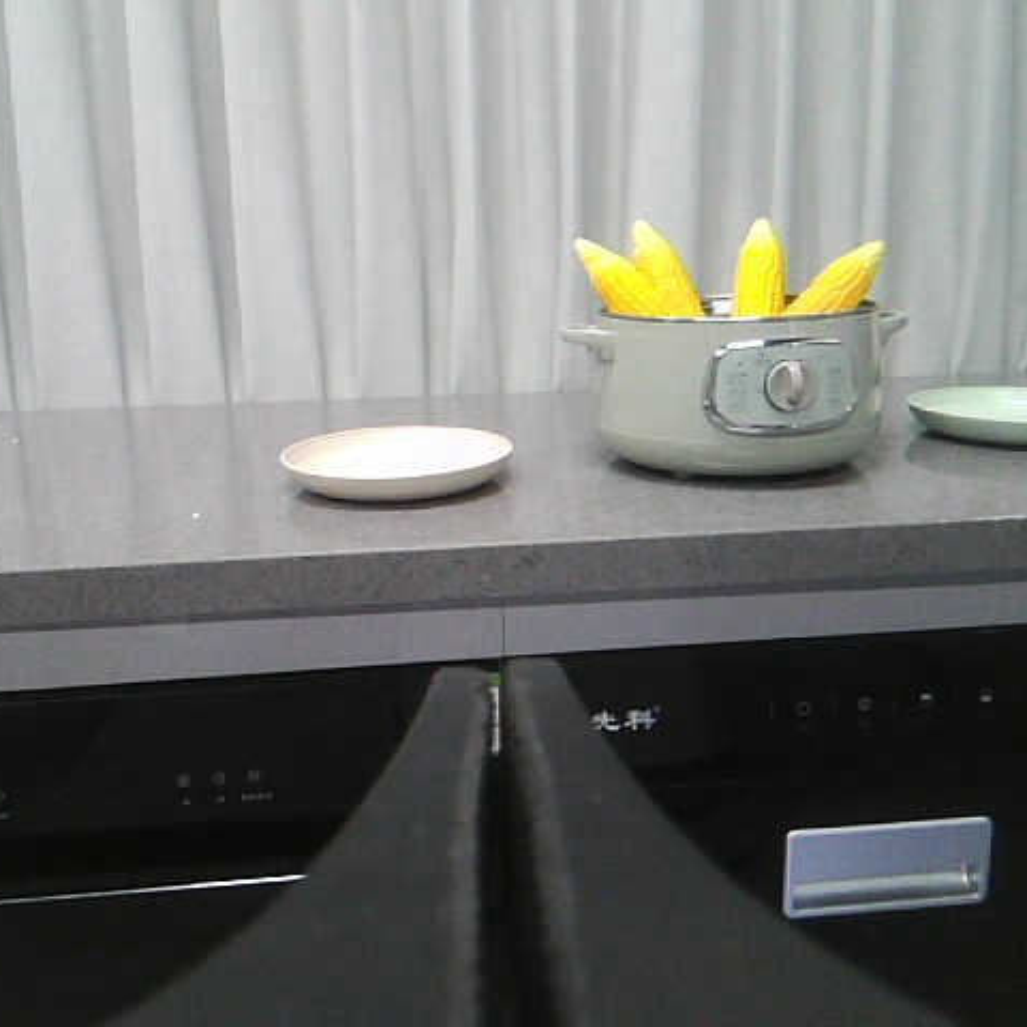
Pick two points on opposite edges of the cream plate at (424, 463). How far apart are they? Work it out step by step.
Actual size: about 17.9 cm
Edges: (283, 463), (503, 463)
Size in the image = 503 - 283 = 220 px
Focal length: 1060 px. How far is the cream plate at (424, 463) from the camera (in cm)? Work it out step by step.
Distance = focal length * actual size / size in the image = 1060 * 17.9 / 220 = 86.2 cm
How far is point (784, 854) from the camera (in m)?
0.82
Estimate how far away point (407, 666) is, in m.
0.76
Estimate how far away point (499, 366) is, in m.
1.36
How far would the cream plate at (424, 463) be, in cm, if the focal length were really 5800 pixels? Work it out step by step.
Distance = focal length * actual size / size in the image = 5800 * 17.9 / 220 = 471.9 cm
